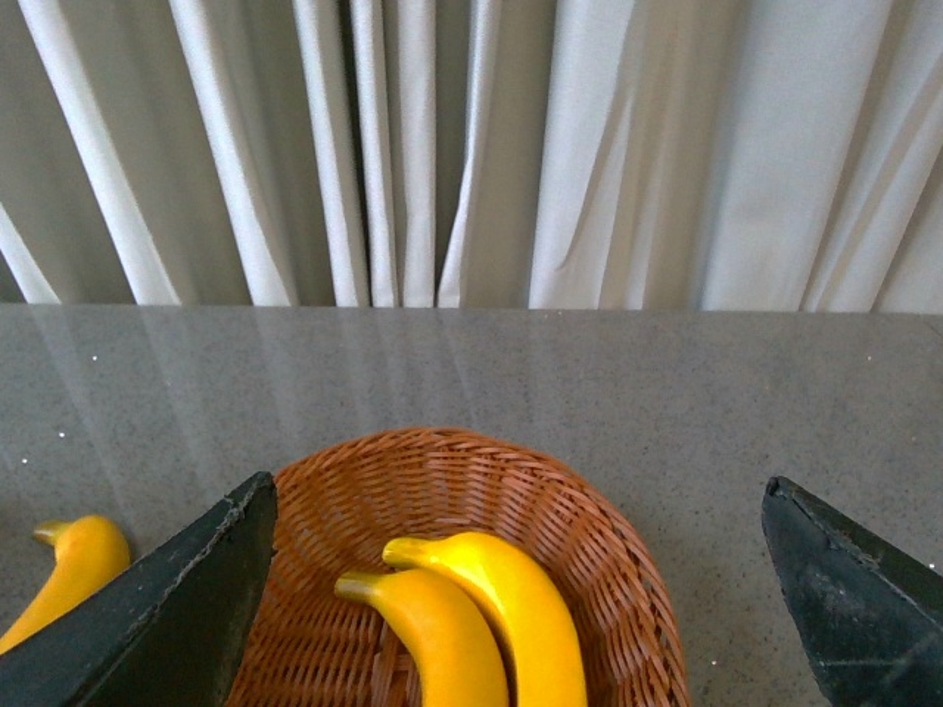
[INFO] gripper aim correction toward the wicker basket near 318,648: 0.09 m left, 0.21 m down
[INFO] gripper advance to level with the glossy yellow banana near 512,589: 0.12 m
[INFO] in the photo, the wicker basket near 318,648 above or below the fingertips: below
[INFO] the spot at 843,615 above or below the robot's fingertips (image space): below
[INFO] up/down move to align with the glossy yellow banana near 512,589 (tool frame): 0.17 m down
